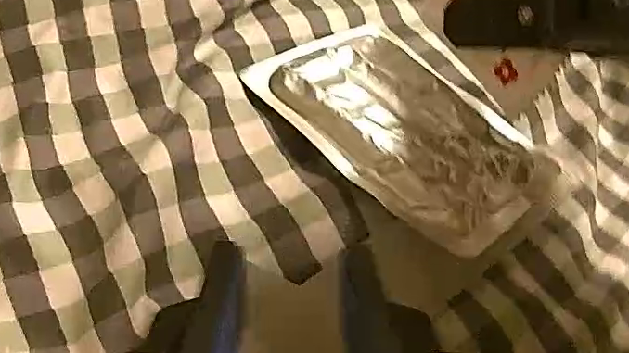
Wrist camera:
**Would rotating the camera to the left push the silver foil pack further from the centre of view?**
yes

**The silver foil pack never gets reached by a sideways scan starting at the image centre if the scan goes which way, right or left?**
left

